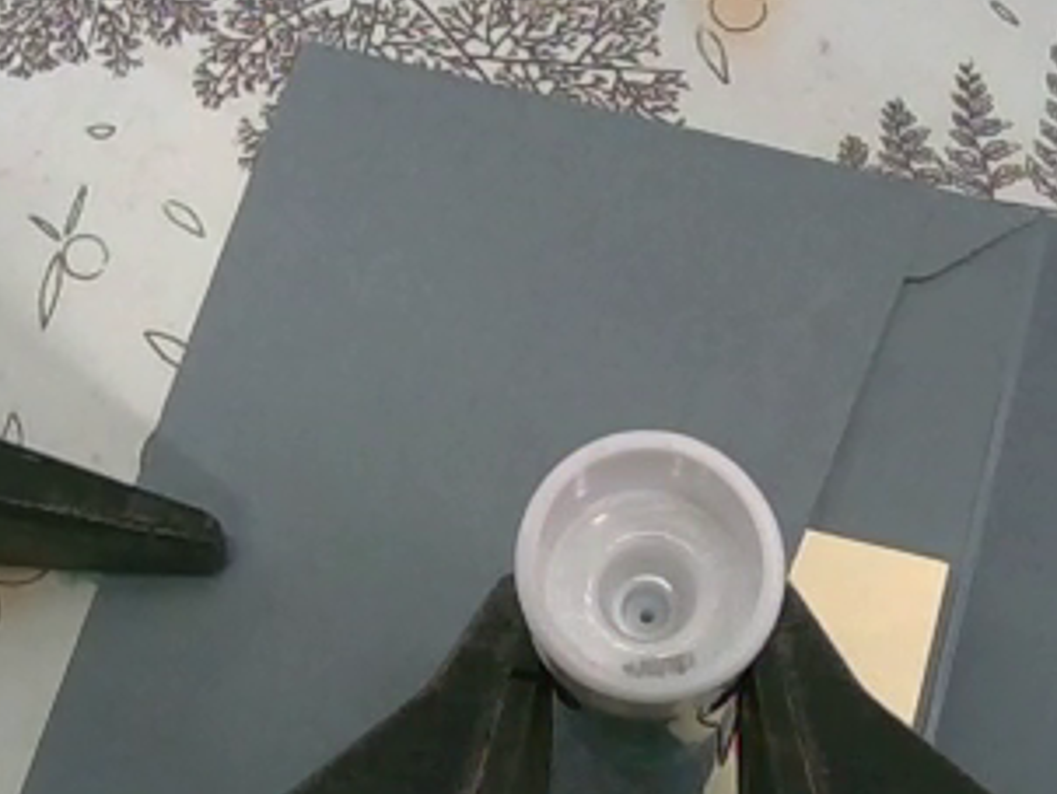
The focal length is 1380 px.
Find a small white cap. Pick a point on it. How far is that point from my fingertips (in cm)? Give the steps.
Where the fingertips would meet: pixel (653, 612), depth ≈ 14.9 cm
Small white cap: pixel (652, 568), depth ≈ 10.3 cm
Ahead = object depth - fingertip depth = 10.3 - 14.9 = -4.6 cm
Right of the fingertips ≈ 0.0 cm
Down from the fingertips ≈ -0.9 cm
Straight-line distance = sqrt(ahead^2 + right^2 + down^2) = sqrt((-4.6)^2 + 0.0^2 + (-0.9)^2) = 4.7 cm
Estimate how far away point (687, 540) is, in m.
0.10
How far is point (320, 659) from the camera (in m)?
0.18
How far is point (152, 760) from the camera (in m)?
0.18
